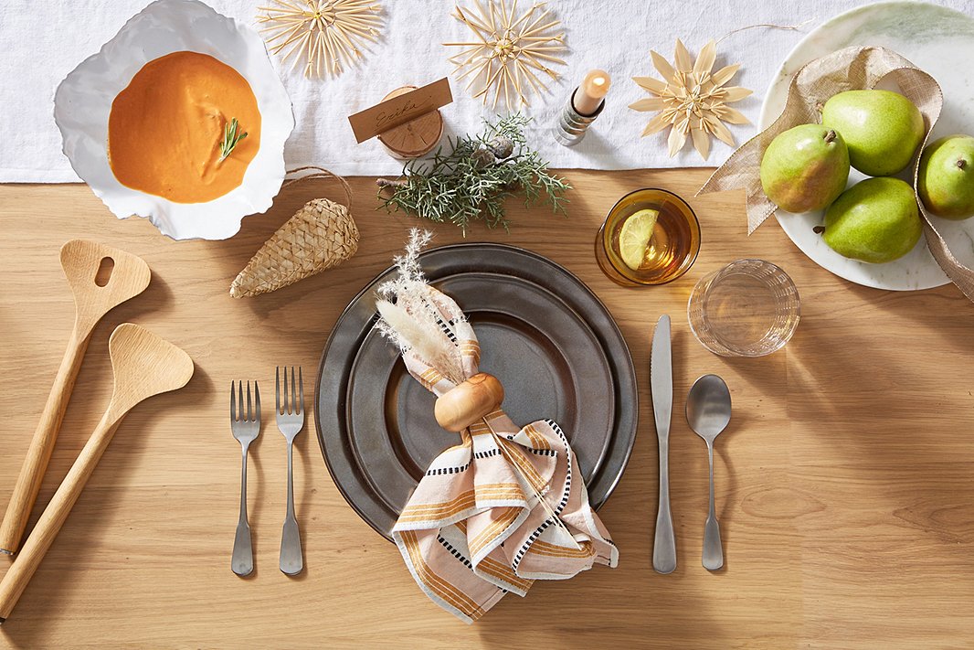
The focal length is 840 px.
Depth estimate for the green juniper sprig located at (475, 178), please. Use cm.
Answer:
75.4
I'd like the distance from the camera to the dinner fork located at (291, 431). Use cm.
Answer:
77.4
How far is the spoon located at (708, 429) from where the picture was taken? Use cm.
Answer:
78.8
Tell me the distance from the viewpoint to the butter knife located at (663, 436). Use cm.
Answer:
77.9
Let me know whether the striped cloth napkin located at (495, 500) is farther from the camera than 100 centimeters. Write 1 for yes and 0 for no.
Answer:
0
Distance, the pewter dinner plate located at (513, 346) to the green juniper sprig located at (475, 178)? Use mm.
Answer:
157
